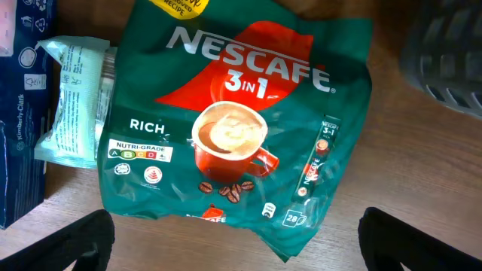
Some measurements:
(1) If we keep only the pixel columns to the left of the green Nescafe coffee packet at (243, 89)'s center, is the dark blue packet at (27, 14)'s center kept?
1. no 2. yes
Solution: 2
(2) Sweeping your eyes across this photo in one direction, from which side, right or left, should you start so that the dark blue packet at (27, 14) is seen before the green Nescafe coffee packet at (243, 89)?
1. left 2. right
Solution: 1
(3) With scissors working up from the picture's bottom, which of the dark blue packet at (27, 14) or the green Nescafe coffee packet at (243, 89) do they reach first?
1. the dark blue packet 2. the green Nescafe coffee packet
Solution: 2
